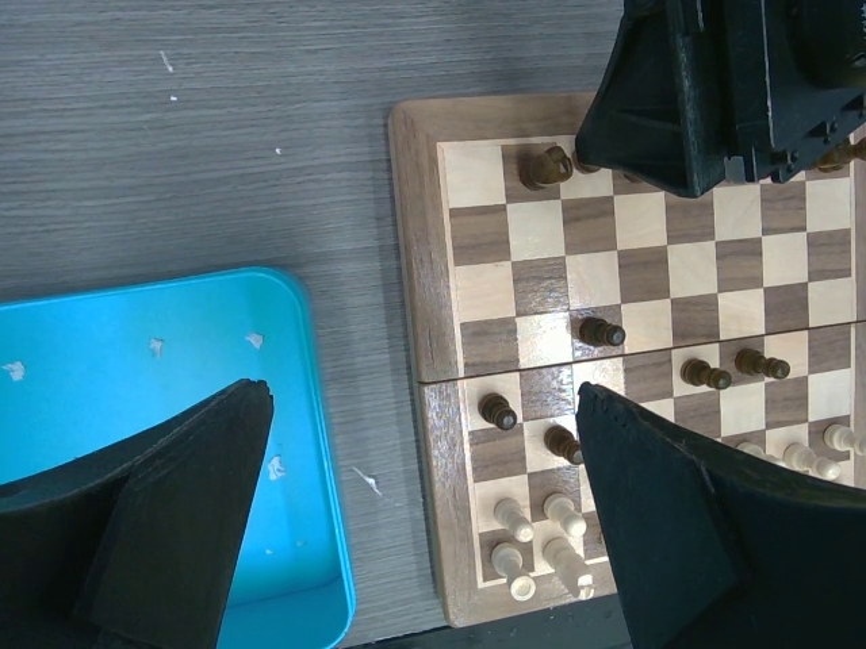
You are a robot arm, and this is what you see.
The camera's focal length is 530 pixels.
**Question:** Which direction, right or left, gets the board square at (587,217) over to the blue tray at (118,358)?
**Answer:** left

**Question:** If the robot's other arm moved the dark pawn at (494,409) into line with this gripper, toward which side of the image would it move it?
**Answer:** left

**Question:** If the gripper were moved 0.04 m forward, would its fingertips pass beyond the blue tray at (118,358)?
**Answer:** no

